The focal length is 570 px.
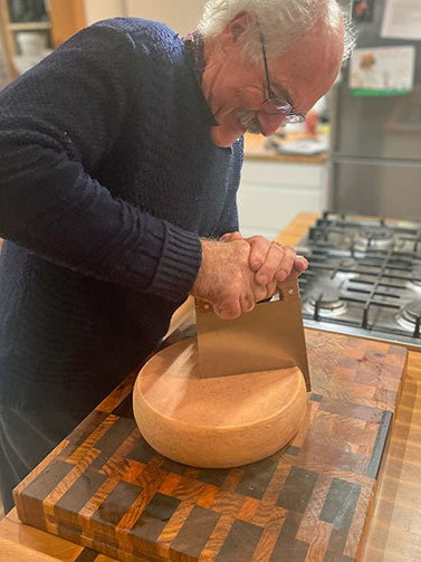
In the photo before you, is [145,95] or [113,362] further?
[113,362]

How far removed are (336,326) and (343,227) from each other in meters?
0.57

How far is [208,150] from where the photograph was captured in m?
0.89

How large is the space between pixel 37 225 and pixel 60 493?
1.03 ft

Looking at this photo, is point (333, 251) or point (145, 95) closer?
point (145, 95)

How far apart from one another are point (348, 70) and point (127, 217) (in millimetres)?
1915

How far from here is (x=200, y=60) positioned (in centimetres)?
85

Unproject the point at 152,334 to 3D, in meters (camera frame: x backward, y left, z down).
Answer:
(-0.97, 0.10, 0.09)

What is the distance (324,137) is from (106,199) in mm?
2358

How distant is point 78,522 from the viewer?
0.64 metres

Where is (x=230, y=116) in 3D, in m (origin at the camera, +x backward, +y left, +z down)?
(-0.88, -0.03, -0.26)

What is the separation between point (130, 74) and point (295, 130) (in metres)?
2.49

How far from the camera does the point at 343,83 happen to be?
2349 millimetres

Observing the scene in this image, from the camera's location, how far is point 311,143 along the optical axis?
2703 millimetres

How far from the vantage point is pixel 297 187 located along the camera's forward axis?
8.70 feet

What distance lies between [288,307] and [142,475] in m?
0.28

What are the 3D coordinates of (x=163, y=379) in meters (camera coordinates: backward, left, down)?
(-0.75, 0.06, 0.13)

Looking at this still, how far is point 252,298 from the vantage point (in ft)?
2.44

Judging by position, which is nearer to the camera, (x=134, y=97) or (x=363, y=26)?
(x=134, y=97)

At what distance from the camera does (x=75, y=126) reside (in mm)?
700

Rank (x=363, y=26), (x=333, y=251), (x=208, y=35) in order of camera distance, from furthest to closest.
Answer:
(x=363, y=26) → (x=333, y=251) → (x=208, y=35)

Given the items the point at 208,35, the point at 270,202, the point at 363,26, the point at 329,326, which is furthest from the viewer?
the point at 270,202

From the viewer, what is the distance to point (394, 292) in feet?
4.07
